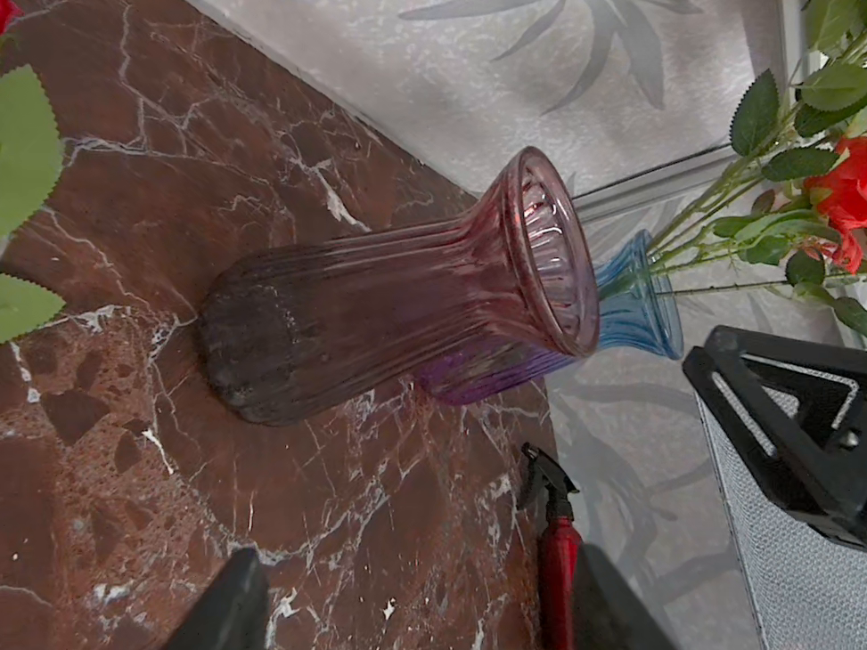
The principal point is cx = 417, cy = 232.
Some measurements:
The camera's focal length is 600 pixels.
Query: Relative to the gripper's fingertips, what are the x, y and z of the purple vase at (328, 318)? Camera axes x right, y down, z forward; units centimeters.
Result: (-4.6, -1.1, 21.8)
